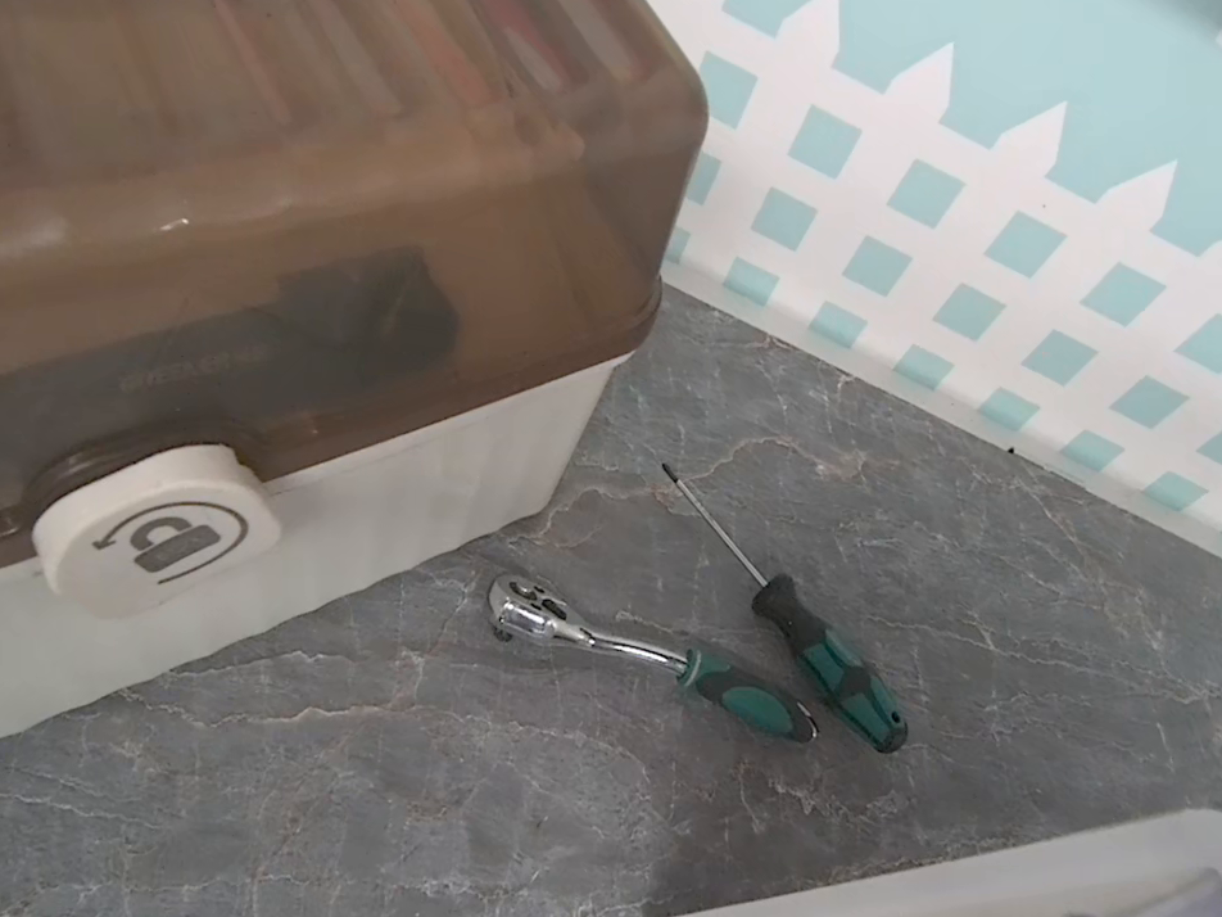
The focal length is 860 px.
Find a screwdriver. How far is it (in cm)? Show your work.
Location: (791, 602)
Edge pixels: (662, 471), (901, 745)
Apparent size = √((901 − 662)² + (745 − 471)²) = 364 px
Real size ≈ 16.2 cm
Distance = focal length × real size / apparent size = 860 × 16.2 / 364 = 38.3 cm
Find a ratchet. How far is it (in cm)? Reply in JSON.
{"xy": [632, 649], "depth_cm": 37.2}
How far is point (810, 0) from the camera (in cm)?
40.7
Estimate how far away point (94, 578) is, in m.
0.202
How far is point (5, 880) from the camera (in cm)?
27.9
